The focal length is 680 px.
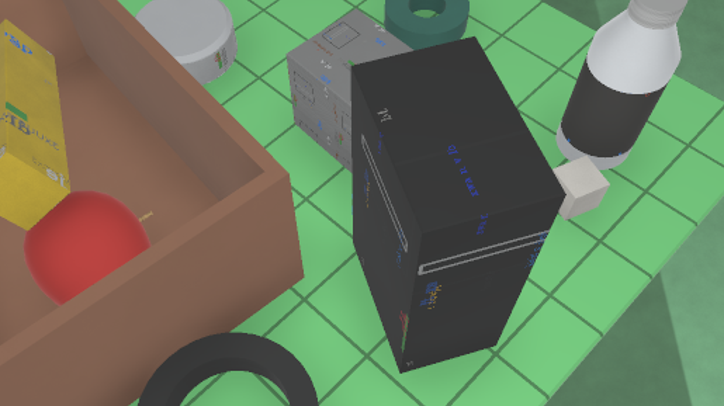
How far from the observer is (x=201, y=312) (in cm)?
39.7

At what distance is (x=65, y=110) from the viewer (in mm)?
545

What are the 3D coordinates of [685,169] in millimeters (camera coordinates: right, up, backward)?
(238, 24, -517)

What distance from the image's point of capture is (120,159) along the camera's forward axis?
516mm

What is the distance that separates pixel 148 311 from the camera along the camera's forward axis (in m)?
0.356

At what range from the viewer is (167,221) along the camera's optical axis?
48.5 cm

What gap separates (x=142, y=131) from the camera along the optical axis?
0.532 m

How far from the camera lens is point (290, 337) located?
43.8 cm

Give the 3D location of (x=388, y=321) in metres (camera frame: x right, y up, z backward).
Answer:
(0.016, -0.074, -0.415)

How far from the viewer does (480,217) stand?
0.288 m

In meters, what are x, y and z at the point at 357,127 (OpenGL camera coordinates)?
(-0.003, 0.039, -0.358)

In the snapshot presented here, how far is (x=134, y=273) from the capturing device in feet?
1.078
